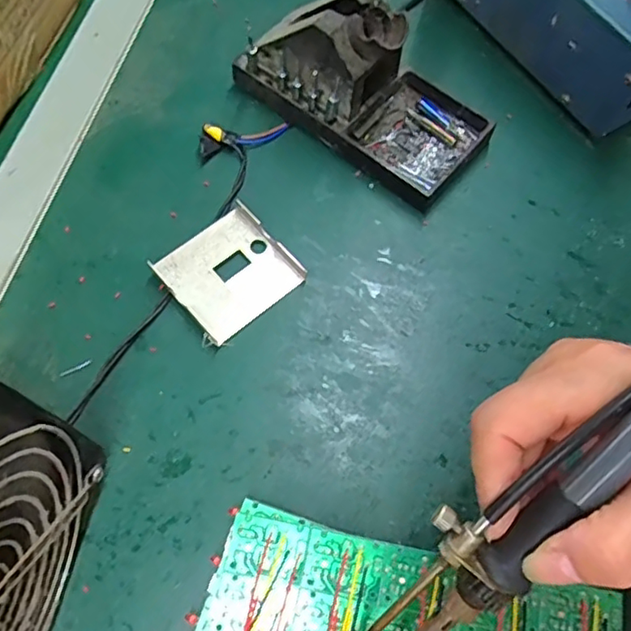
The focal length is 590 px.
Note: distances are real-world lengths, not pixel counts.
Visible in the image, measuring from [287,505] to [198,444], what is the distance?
57mm

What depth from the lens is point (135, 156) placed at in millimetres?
381

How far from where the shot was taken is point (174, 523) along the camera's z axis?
0.960 feet

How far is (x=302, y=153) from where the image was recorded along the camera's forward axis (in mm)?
392

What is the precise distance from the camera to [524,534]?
0.646 feet

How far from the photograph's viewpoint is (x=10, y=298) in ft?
1.13

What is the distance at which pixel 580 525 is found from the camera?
7.16 inches

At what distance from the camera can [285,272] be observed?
35.3cm

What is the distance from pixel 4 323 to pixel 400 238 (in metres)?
0.24

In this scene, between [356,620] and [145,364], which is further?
[145,364]

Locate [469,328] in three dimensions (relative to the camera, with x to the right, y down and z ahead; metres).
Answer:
(0.089, 0.007, 0.342)

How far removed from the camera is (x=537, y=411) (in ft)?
0.62

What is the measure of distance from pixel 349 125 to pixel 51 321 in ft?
0.72

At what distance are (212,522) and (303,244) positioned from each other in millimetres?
169

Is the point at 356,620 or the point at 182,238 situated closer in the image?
the point at 356,620

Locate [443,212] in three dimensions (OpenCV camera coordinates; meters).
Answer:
(0.080, -0.065, 0.374)

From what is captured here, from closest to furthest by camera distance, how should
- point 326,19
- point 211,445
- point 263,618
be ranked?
point 263,618 < point 211,445 < point 326,19

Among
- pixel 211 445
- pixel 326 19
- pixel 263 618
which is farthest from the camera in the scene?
pixel 326 19

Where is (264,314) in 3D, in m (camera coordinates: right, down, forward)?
(-0.030, -0.001, 0.341)

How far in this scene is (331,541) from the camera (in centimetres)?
26.5

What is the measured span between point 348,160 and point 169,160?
0.12 m

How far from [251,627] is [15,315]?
0.718 feet

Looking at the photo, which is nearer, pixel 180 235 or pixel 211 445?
pixel 211 445
